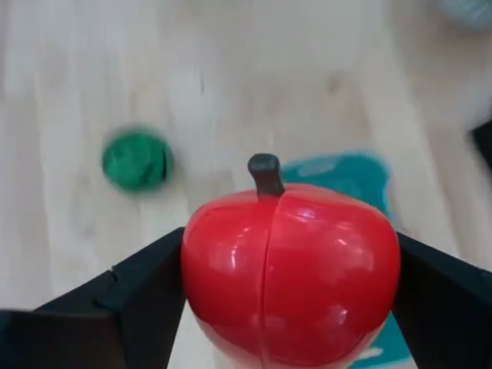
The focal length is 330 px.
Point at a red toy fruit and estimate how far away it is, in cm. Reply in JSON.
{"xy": [291, 249], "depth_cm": 7.0}
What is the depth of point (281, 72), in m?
0.332
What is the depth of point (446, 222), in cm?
29.7
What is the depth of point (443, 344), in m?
0.074
